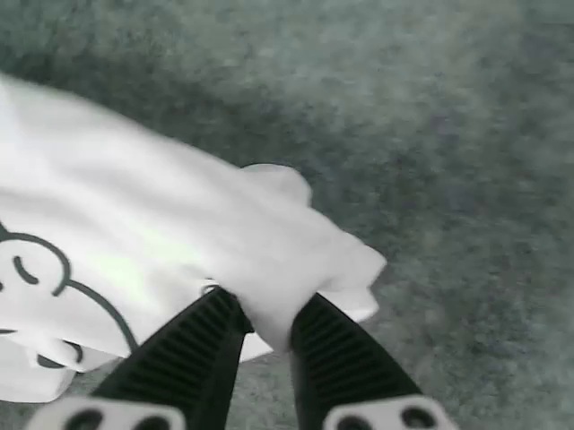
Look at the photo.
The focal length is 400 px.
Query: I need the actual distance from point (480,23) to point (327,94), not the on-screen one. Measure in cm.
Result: Around 7.4 cm.
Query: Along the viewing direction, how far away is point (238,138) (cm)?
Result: It's 18.6 cm away.
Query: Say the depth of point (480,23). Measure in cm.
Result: Point (480,23) sits about 18.0 cm away.
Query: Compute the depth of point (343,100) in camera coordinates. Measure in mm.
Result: Roughly 184 mm.
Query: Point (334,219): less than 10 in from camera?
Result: yes
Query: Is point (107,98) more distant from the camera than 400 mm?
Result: no
